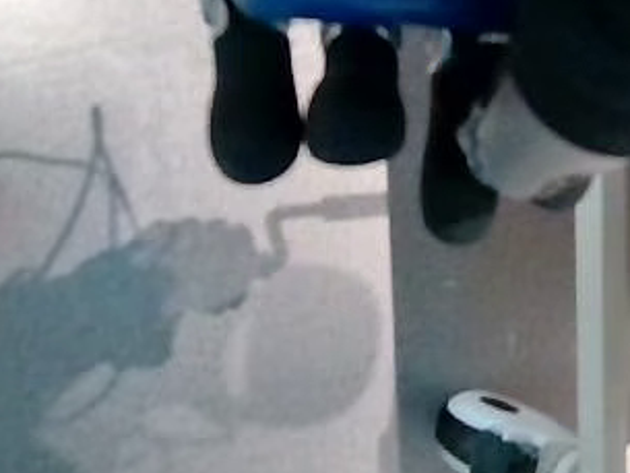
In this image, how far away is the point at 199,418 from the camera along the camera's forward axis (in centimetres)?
59.0

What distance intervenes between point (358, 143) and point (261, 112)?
0.067 ft

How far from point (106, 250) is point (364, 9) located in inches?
19.54

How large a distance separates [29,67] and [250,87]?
1.489 ft

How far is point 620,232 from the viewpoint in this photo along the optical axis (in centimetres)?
50.3

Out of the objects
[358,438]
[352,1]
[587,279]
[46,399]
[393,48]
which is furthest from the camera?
[358,438]

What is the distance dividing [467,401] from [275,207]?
0.904 feet

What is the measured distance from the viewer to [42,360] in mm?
546

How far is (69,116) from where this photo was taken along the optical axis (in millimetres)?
539

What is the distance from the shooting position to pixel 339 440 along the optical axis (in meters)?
0.636

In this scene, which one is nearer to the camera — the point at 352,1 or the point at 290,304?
the point at 352,1

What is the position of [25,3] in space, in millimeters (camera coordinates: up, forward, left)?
(171, 524, 206)

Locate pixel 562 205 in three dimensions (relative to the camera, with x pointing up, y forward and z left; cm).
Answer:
(0.6, 12.2, -4.9)

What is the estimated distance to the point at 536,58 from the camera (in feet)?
0.262

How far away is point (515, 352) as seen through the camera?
70.3 centimetres

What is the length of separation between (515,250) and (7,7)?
0.505m

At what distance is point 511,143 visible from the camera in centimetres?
10.2

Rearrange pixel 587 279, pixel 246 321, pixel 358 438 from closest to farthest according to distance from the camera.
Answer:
pixel 587 279 → pixel 246 321 → pixel 358 438

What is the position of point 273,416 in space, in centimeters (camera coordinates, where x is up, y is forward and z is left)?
(-16.5, 61.1, 3.6)

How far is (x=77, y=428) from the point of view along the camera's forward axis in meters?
0.559

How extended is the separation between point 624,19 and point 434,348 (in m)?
0.626

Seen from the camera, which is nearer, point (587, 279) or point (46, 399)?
point (587, 279)

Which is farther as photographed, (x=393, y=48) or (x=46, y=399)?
(x=46, y=399)
